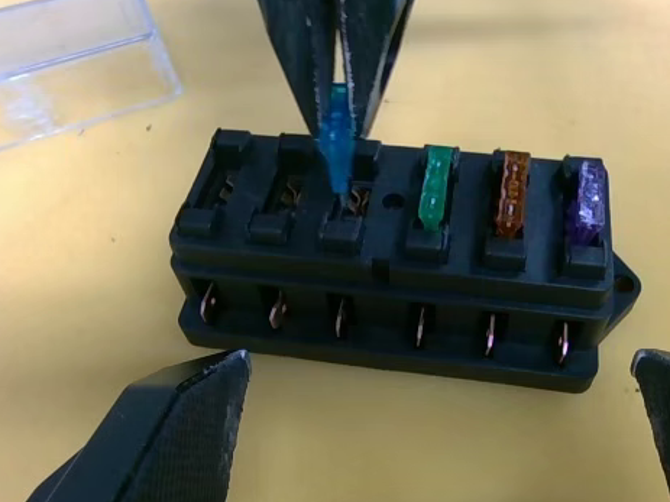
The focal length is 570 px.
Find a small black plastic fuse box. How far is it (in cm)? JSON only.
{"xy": [288, 271], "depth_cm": 11.9}
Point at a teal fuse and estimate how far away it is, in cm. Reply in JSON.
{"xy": [433, 206], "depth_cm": 11.6}
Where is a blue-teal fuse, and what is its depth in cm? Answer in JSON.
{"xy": [336, 136], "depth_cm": 10.6}
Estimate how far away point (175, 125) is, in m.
0.180
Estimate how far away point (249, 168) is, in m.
0.127
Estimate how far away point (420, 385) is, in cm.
13.1
